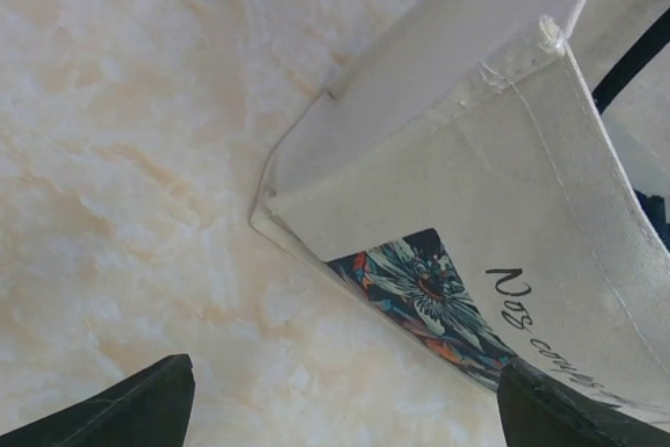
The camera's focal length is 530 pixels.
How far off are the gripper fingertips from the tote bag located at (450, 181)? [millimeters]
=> 112 millimeters
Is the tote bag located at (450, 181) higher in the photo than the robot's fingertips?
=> yes
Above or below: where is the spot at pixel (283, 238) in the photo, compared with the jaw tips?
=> above
